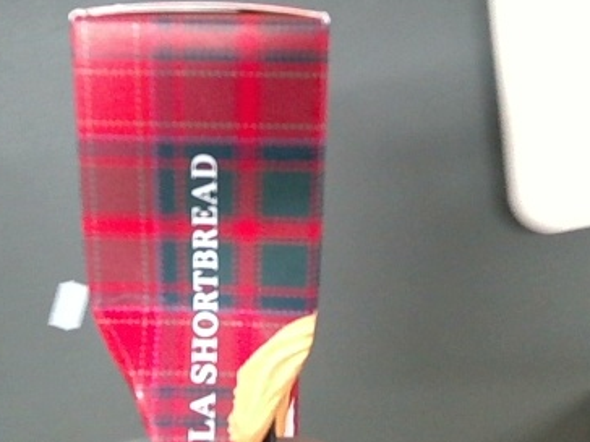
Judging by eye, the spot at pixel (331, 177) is 46.4 cm from the camera.
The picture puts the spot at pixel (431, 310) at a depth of 49.6 cm.
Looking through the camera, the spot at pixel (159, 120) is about 9.6 cm away.
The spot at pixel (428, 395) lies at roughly 51.6 cm from the camera.
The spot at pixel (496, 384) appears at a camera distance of 51.6 cm.
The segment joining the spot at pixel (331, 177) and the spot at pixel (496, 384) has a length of 21.9 cm.
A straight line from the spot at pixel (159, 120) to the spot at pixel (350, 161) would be 37.2 cm long.
